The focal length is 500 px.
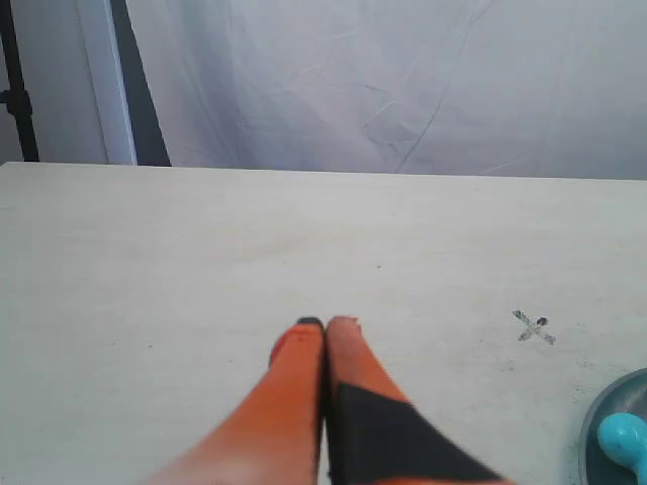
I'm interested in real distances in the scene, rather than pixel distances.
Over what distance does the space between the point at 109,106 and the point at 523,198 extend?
77.8 cm

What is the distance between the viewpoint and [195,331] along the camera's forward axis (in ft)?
1.285

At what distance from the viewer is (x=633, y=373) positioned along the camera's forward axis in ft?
1.190

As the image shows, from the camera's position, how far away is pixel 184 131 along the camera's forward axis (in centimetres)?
84.9

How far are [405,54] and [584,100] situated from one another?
0.971ft

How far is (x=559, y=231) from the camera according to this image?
0.564m

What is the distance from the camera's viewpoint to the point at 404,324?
1.333ft

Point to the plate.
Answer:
(597,414)

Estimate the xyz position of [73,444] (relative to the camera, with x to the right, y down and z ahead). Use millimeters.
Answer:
(-149, 134, 301)

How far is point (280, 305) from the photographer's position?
425mm

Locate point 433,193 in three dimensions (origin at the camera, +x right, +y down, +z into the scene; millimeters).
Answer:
(145, -35, 648)

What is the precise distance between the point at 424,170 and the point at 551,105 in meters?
0.221

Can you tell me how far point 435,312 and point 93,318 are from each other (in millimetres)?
279

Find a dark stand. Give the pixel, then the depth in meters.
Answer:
[15, 91], 0.734 meters

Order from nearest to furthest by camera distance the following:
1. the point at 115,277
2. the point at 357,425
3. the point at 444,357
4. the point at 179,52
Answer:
the point at 357,425
the point at 444,357
the point at 115,277
the point at 179,52

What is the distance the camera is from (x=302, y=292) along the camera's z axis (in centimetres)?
44.2

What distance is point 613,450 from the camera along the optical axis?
29.1 centimetres

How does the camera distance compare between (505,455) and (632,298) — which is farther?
(632,298)

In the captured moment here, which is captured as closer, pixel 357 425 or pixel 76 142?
pixel 357 425
